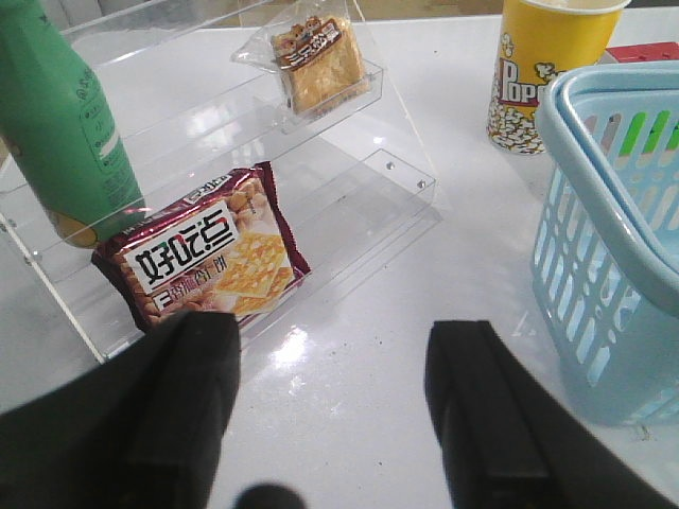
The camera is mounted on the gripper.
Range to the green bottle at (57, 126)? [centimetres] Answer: 31.2 centimetres
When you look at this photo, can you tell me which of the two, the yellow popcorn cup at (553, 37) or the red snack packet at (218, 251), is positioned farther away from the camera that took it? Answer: the yellow popcorn cup
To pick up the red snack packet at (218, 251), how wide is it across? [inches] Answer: 5.4 inches
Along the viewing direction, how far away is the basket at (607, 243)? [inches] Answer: 11.2 inches
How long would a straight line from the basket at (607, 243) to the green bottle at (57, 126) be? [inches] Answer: 12.7 inches
